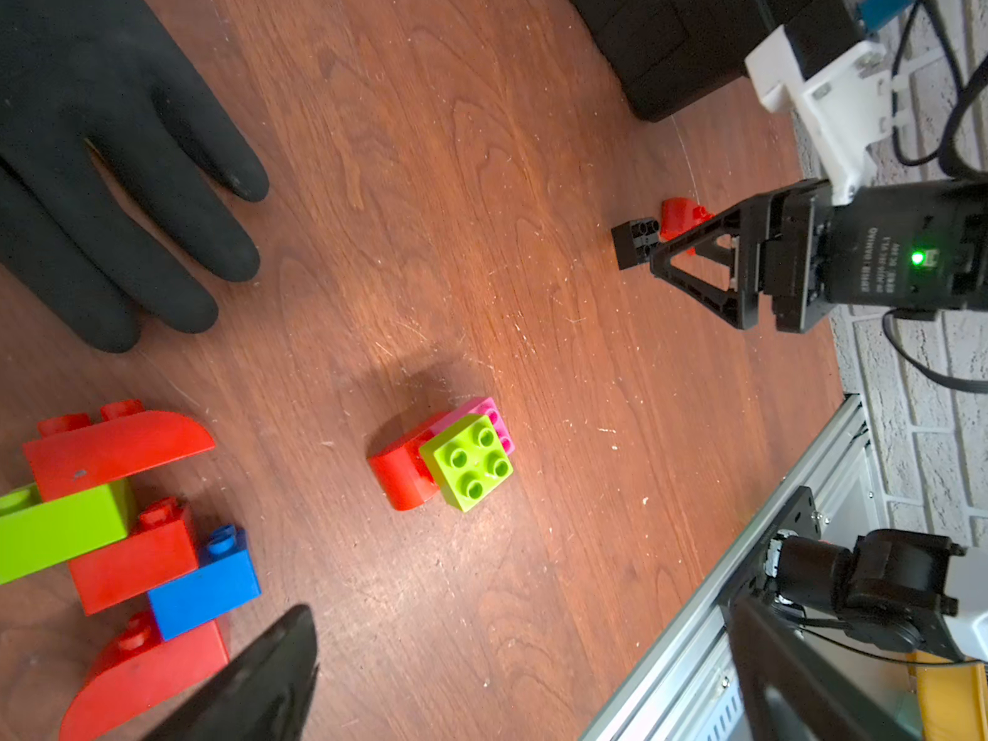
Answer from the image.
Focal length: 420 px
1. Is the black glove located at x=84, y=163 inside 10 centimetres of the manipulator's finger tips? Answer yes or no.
no
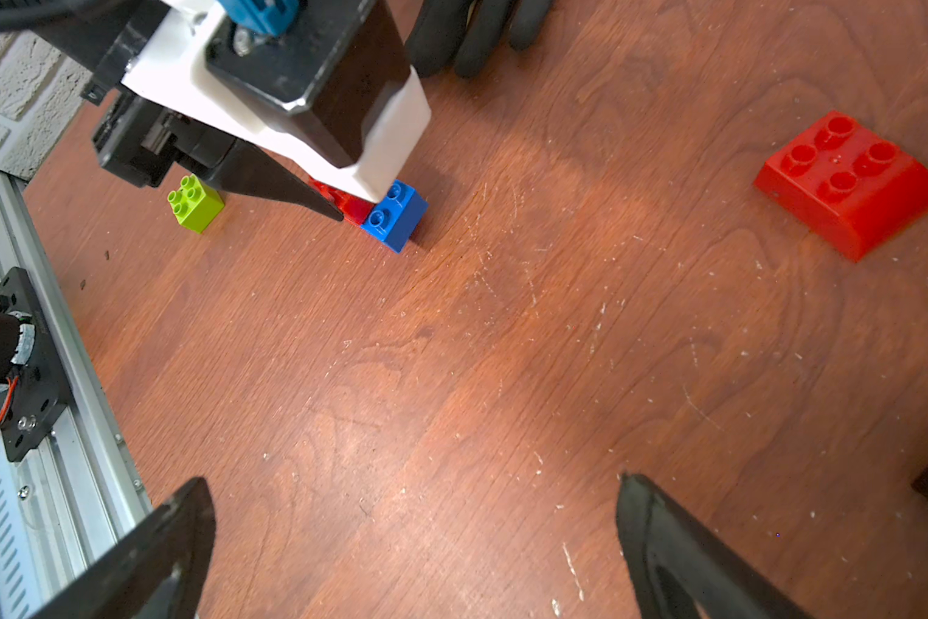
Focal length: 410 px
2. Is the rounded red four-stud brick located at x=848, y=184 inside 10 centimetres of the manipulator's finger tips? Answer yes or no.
no
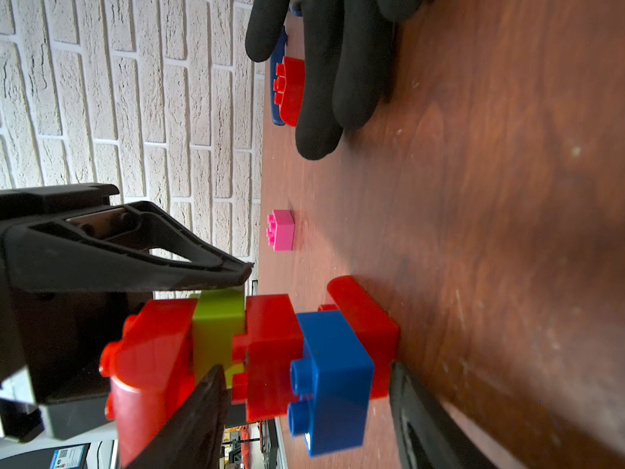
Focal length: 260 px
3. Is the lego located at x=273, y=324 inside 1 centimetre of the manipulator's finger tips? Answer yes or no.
no
